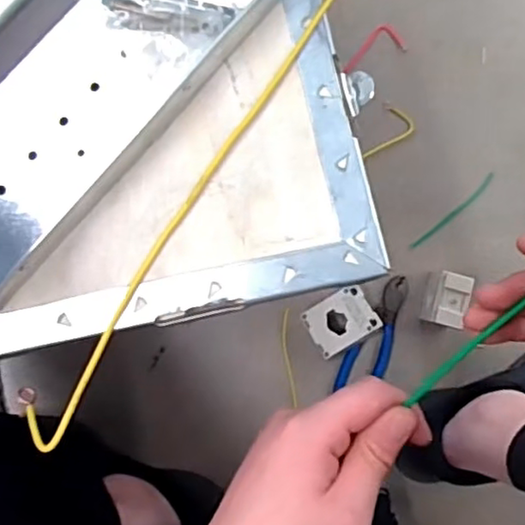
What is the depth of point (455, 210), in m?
0.799
